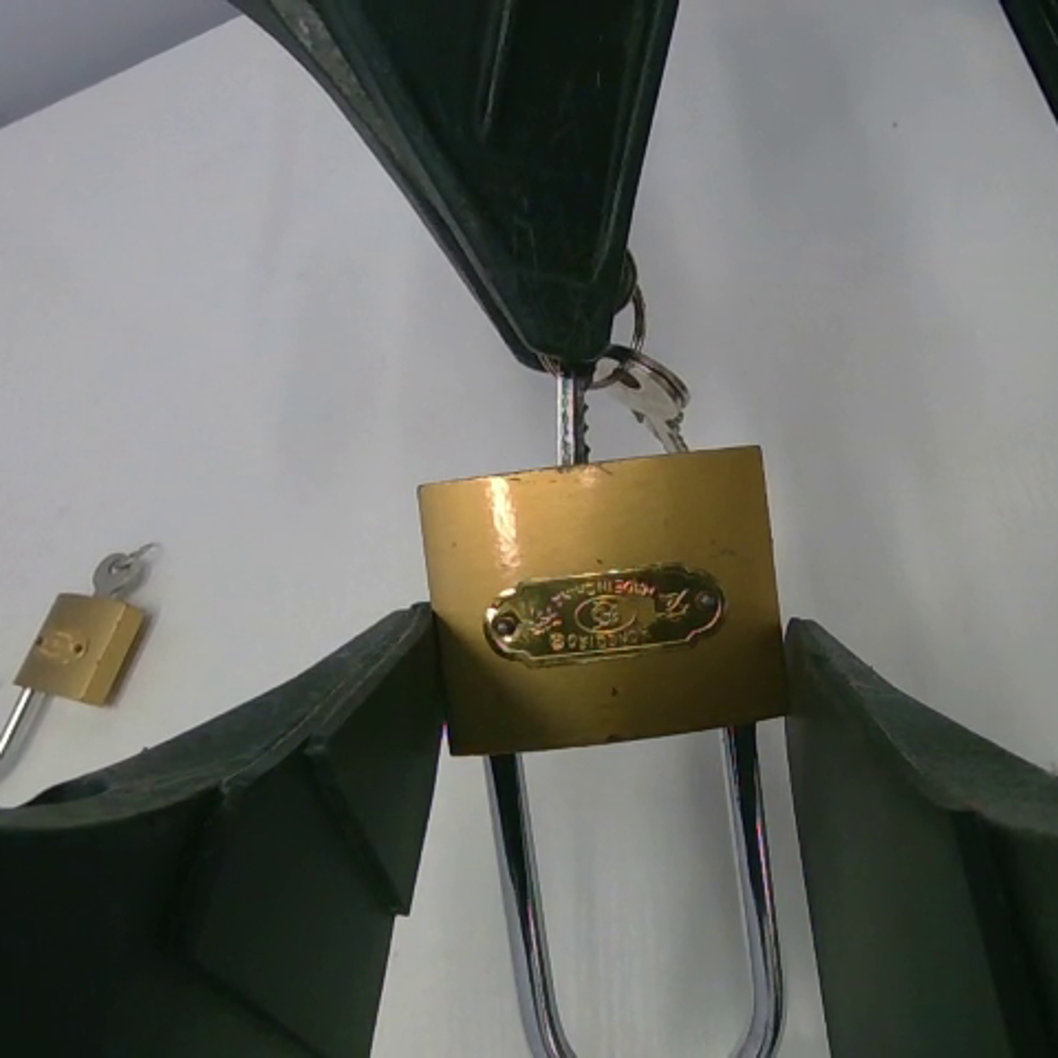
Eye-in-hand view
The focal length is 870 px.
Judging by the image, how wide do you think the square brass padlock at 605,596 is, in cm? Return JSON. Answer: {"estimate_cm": 5.4}
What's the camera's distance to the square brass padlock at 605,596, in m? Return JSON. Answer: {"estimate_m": 0.136}
